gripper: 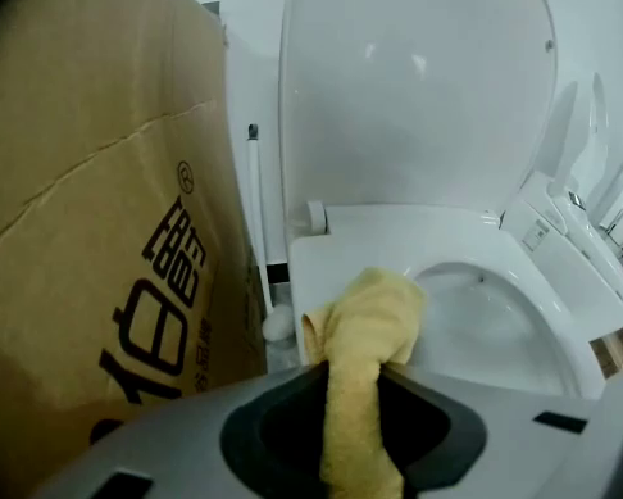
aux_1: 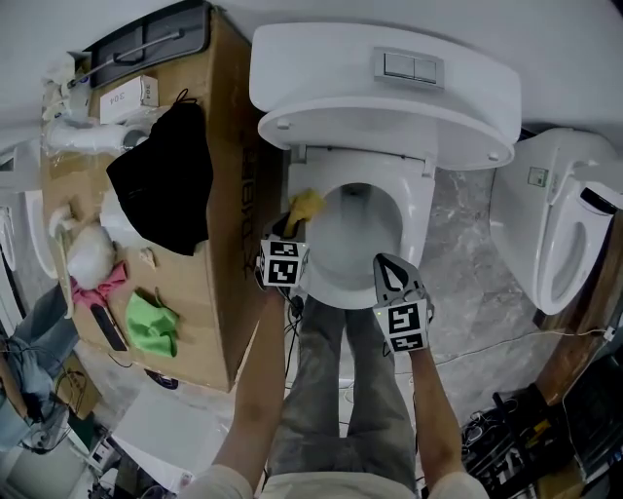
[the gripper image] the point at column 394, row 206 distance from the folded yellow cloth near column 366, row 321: 163 mm
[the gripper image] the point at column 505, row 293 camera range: 201 mm
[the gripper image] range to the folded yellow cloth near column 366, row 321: 94 mm
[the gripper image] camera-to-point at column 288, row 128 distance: 150 mm
